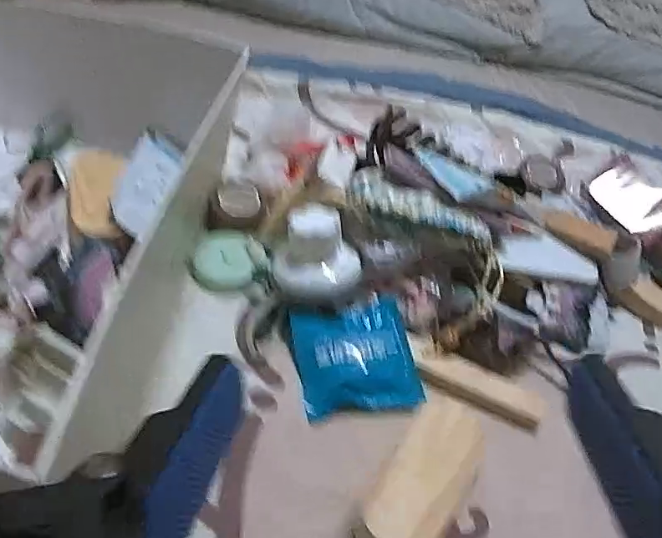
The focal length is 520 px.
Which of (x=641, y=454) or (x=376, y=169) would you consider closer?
(x=641, y=454)

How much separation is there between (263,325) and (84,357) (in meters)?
0.16

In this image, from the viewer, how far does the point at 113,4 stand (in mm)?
658

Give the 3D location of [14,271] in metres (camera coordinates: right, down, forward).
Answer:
(-0.169, 0.005, 0.236)

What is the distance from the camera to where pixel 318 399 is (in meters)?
0.26

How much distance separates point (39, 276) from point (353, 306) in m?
0.18

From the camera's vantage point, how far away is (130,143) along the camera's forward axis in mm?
382

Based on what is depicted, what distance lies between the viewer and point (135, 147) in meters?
0.38

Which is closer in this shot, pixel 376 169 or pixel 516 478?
pixel 516 478

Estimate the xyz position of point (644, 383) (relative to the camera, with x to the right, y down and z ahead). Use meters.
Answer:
(0.212, 0.084, 0.299)

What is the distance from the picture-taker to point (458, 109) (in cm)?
49.7

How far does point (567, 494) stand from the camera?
0.774 feet

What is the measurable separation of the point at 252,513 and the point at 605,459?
17.9 cm

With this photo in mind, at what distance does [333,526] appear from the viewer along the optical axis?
217 millimetres

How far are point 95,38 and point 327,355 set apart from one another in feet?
0.93

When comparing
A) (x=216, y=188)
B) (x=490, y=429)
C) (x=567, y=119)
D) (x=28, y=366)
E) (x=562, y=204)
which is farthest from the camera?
(x=567, y=119)

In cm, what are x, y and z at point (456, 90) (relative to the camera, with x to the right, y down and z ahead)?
(13.7, -19.7, 53.2)

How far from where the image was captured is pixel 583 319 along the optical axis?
12.57 inches

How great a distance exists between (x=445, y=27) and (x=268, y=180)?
500 millimetres

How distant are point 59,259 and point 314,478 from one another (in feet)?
0.57

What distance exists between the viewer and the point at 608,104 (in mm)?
721

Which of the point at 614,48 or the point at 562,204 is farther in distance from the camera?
the point at 614,48

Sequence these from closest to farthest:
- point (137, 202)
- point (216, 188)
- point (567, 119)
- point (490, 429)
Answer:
point (490, 429)
point (137, 202)
point (216, 188)
point (567, 119)
